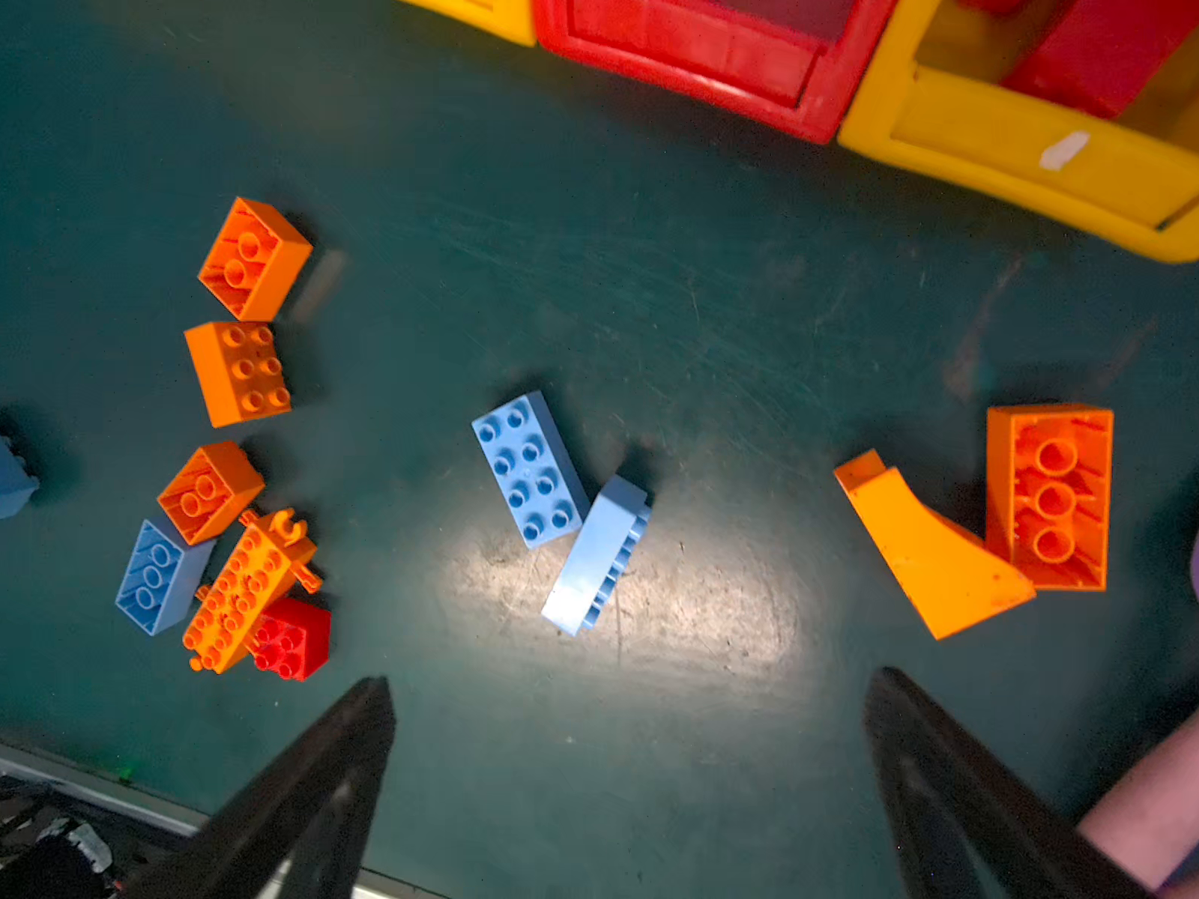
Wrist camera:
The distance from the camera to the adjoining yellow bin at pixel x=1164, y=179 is 6 in.
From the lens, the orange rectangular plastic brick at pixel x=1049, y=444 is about 7 in away.
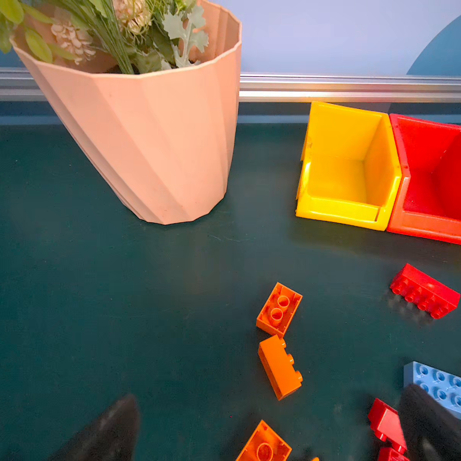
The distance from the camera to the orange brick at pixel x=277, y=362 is 9 in.
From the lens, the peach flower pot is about 9 in away.
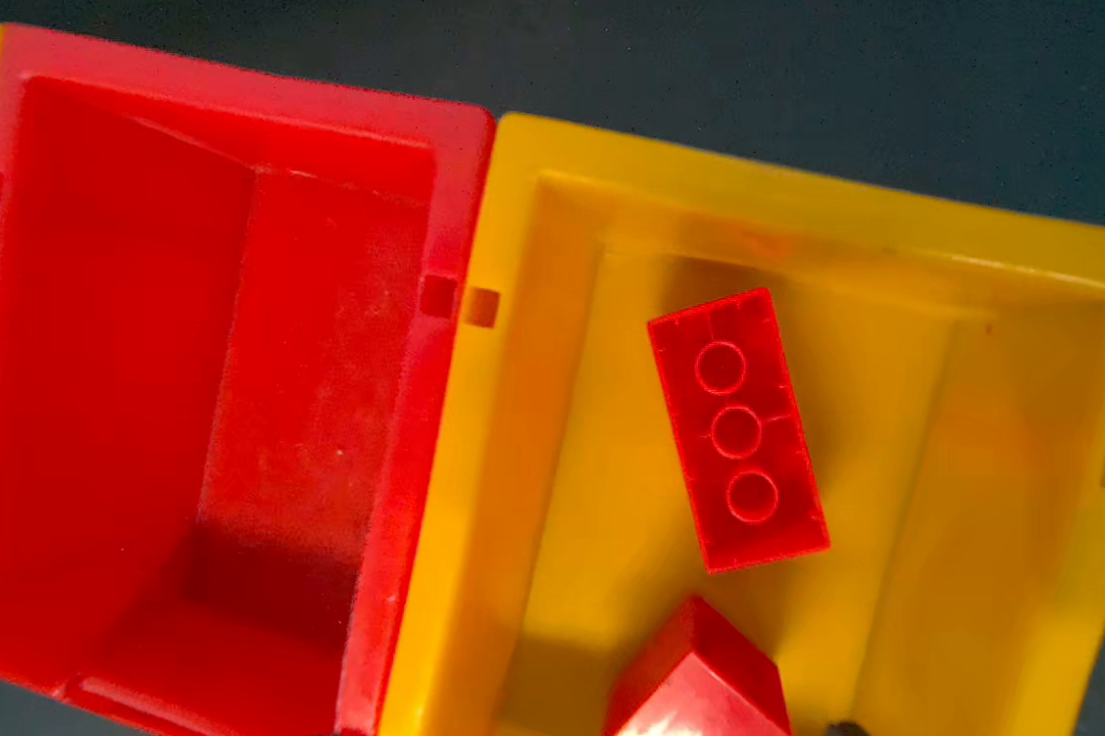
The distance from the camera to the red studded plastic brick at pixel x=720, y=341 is 6 in.
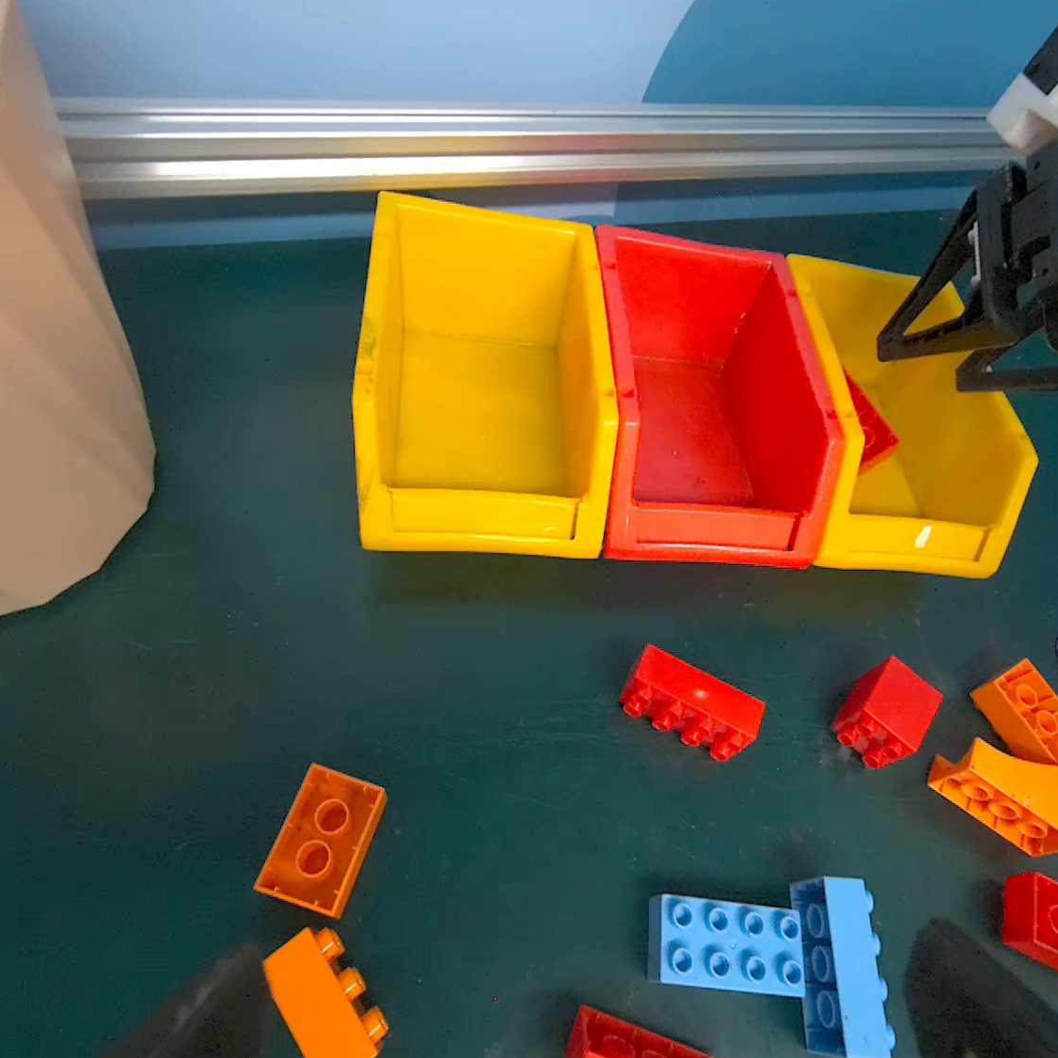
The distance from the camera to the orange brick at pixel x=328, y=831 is 10 in.
